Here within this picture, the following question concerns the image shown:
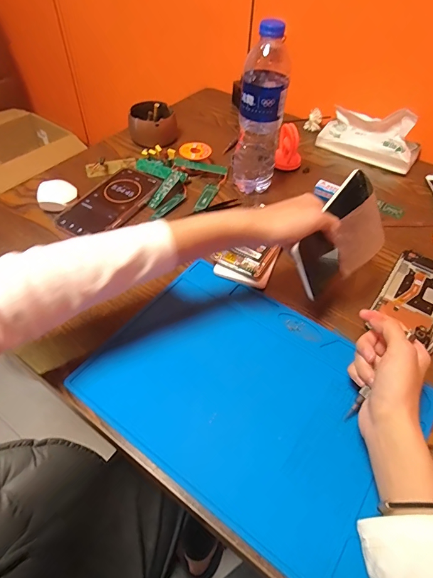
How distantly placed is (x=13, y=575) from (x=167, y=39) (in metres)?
1.719

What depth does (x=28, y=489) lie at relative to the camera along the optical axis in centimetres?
54.3

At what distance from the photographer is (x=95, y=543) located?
49.3cm

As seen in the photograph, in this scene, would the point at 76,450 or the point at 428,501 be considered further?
the point at 76,450

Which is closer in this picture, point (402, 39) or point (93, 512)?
point (93, 512)

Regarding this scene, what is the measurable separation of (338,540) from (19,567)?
1.388 feet

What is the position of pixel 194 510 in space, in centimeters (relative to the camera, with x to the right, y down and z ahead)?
(-1.8, 18.7, 31.1)

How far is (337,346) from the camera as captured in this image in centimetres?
41.8

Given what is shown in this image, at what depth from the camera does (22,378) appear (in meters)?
1.110

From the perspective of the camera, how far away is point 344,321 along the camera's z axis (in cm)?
44.9

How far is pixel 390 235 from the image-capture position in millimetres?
554

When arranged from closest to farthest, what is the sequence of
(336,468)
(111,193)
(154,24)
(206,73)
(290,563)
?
(290,563) → (336,468) → (111,193) → (154,24) → (206,73)

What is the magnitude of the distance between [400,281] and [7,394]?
1.100m

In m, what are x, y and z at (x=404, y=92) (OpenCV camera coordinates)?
(0.487, -0.508, 0.953)

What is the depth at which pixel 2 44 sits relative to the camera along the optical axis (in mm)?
1299

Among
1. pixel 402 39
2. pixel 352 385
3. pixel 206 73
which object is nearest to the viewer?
pixel 352 385

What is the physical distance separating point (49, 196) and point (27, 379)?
0.770 metres

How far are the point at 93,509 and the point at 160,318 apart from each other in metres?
0.309

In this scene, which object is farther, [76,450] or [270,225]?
[76,450]

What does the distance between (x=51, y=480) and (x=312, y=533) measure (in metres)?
0.456

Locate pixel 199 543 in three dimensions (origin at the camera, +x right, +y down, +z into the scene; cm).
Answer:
(-3.8, 56.1, 81.0)

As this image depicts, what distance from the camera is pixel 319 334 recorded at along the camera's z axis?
43.1cm

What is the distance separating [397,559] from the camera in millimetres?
260
